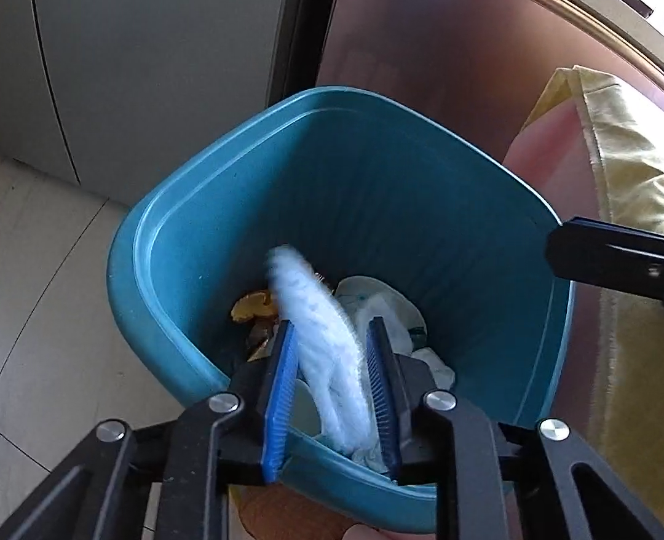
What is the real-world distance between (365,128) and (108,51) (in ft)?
1.830

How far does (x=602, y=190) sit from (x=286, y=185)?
0.209 meters

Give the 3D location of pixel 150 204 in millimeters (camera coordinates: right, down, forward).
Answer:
(-73, -25, 140)

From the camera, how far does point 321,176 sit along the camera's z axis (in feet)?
0.826

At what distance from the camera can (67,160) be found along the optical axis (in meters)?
0.763

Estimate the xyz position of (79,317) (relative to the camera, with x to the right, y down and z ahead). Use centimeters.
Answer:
(-58.2, 12.2, 73.2)

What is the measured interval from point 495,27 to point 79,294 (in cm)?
98.7

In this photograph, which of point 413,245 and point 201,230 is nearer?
point 201,230

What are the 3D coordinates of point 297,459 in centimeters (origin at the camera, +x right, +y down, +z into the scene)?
(-1.0, 5.7, 10.3)

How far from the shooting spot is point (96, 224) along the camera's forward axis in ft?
2.792

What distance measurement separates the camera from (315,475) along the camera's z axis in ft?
0.338

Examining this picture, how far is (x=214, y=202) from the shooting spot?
0.183m

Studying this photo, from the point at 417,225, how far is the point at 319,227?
78 millimetres

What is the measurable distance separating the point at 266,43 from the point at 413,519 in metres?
0.528

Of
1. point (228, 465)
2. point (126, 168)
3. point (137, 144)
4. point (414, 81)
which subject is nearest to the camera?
point (228, 465)

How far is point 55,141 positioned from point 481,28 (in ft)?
3.100

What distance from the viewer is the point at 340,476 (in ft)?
0.341

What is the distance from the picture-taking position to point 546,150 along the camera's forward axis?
14.05 inches

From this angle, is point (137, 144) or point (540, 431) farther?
point (137, 144)

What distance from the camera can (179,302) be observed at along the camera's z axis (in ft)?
0.632

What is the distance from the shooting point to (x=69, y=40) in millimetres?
469

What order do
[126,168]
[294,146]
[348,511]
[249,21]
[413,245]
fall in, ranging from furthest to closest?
[126,168] → [249,21] → [413,245] → [294,146] → [348,511]

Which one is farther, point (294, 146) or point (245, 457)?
point (294, 146)
